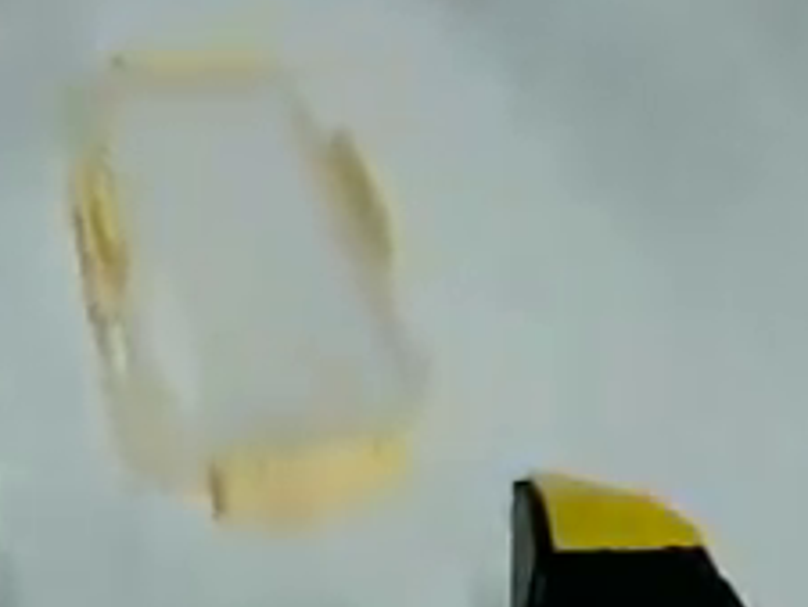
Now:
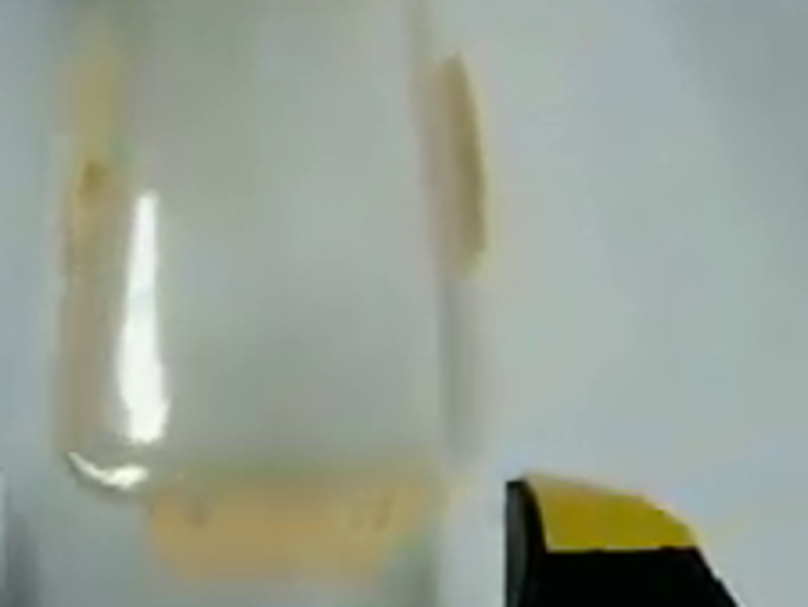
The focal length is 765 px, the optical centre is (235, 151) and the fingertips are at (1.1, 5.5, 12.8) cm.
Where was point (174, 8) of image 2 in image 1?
[128, 128]
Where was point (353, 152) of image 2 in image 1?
[282, 212]
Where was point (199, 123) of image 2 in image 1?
[165, 214]
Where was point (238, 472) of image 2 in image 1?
[268, 442]
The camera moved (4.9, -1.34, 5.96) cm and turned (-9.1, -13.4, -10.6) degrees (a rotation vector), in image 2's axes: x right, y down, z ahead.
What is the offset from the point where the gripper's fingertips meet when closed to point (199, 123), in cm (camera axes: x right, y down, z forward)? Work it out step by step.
In image 1: (165, 214)
Lens distortion: small
Without the rotation = (165, 214) rotated by (9.1, 13.4, 10.6) degrees = (345, 95)
Disparity in x = 345 - 199 = 146 px
Pixels from centre = 345 - 235 = 110 px
Depth = (focal length · move right - pixels from centre · move ahead) / disparity = (765 · 4.9 - 110 · 5.96) / 146 = (3748.5 - 655.6) / 146 = 3092.9 / 146 = 21.2 cm
Right of the camera = (x - centre x) · depth / focal length = (199 - 235) · 21.2 / 765 = -1.0 cm
Down from the camera = (y - centre y) · depth / focal length = (123 - 151) · 21.2 / 765 = -0.8 cm
Offset = (right, down, depth) - fingertips = (-1.0, -0.8, 21.2) - (1.1, 5.5, 12.8) = (-2.1, -6.3, 8.4) cm
Would closing now pinch that exact spot? no
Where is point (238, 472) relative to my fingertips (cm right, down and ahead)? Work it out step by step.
In image 1: (268, 442)
Lens distortion: significant, but it mostly cancels in the depth
Without the rotation = (268, 442) rotated by (9.1, 13.4, 10.6) degrees = (403, 334)
Disparity in x = 403 - 238 = 165 px
Pixels from centre = 403 - 235 = 168 px
Depth = (focal length · move right - pixels from centre · move ahead) / disparity = (765 · 4.9 - 168 · 5.96) / 165 = (3748.5 - 1001.28) / 165 = 2747.22 / 165 = 16.6 cm
Right of the camera ≈ 0.1 cm
Down from the camera ≈ 7.5 cm
Offset = (right, down, depth) - fingertips = (0.1, 7.5, 16.6) - (1.1, 5.5, 12.8) = (-1.0, 2.0, 3.8) cm
Would closing now pinch that exact spot? no
